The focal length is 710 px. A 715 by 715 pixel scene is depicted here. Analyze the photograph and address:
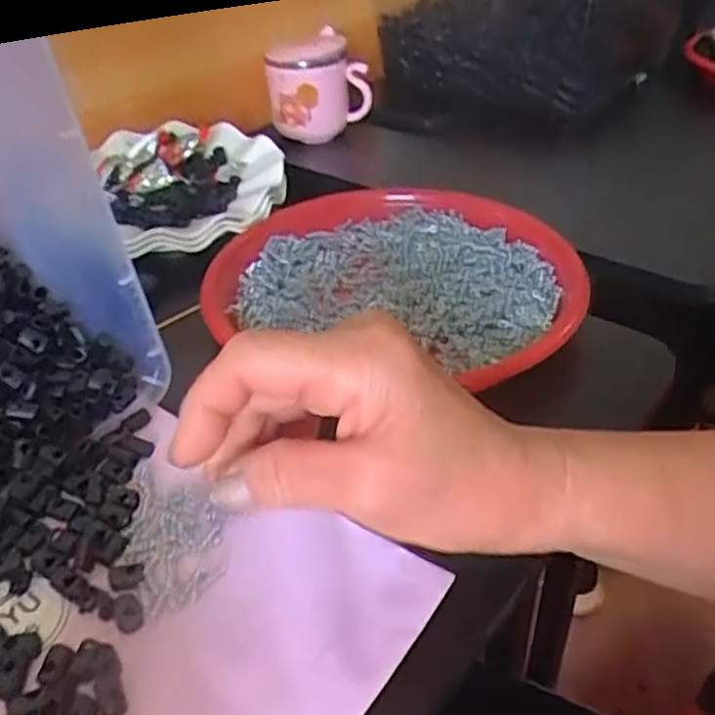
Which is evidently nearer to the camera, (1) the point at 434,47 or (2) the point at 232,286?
(2) the point at 232,286

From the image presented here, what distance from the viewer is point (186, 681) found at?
27.2 cm

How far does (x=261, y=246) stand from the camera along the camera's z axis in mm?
508

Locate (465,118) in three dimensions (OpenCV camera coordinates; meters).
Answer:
(0.128, -0.283, 0.836)

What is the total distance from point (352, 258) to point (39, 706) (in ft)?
1.12

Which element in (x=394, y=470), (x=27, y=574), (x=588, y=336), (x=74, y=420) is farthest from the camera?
(x=588, y=336)

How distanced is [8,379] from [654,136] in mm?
674

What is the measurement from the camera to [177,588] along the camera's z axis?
0.30 meters

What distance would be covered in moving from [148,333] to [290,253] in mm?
151

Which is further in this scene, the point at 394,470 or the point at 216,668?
the point at 216,668

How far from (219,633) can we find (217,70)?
1.818ft

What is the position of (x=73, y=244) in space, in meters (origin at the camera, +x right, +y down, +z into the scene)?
(-0.151, -0.060, 0.376)

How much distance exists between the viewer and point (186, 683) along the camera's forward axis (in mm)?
272

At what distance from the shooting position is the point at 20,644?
0.28 m

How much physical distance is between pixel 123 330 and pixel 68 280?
1.65 inches

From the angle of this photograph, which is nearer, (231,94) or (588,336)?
(588,336)

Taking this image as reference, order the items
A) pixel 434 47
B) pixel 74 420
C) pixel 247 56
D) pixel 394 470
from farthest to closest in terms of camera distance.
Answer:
pixel 434 47, pixel 247 56, pixel 74 420, pixel 394 470

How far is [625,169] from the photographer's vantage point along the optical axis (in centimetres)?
84.4

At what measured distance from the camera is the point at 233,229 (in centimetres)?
51.8

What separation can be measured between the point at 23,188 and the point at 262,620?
252 mm

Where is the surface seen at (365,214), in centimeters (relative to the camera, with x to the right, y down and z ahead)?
(0.6, -10.9, 53.9)

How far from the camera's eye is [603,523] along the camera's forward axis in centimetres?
25.3

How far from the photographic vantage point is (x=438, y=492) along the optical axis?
0.736ft
